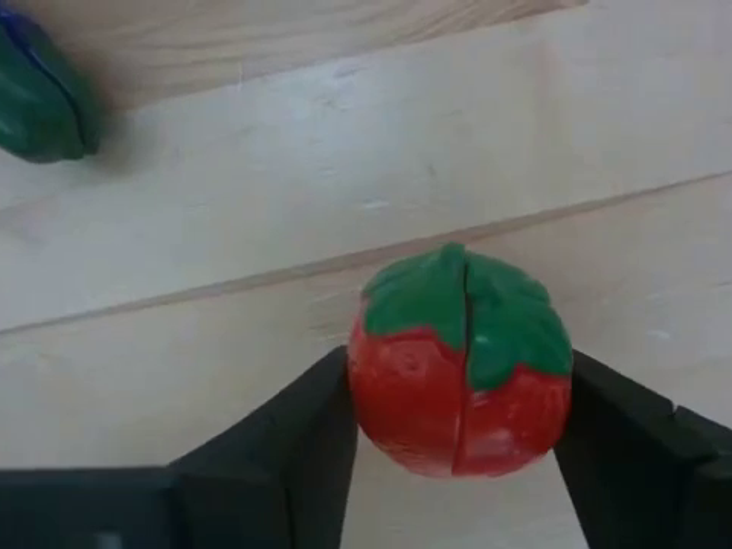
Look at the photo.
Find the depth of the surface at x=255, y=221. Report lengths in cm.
About 11.8 cm
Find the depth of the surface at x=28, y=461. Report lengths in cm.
About 12.8 cm
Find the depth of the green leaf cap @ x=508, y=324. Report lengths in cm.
About 7.9 cm
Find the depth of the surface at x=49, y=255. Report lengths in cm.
About 12.3 cm
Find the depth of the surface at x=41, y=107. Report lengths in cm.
About 10.0 cm
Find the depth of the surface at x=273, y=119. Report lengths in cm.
About 11.6 cm
